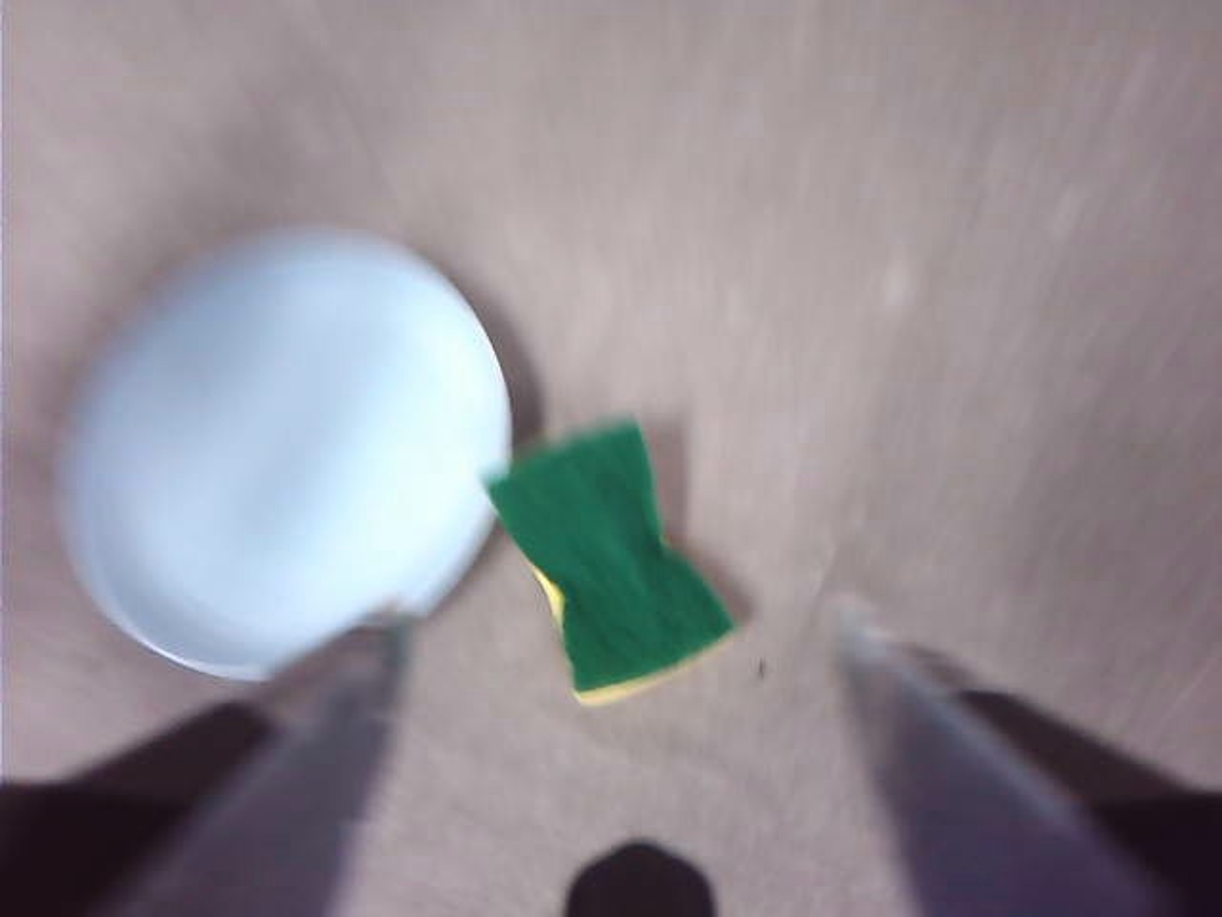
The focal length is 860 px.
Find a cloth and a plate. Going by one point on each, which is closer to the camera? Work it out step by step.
Cloth: pixel (613, 558), depth ≈ 33.0 cm
Plate: pixel (281, 447), depth ≈ 39.7 cm
Depths: 33.0 < 39.7
Closer: cloth
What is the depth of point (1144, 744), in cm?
32.7
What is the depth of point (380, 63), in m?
0.469
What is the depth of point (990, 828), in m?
0.090
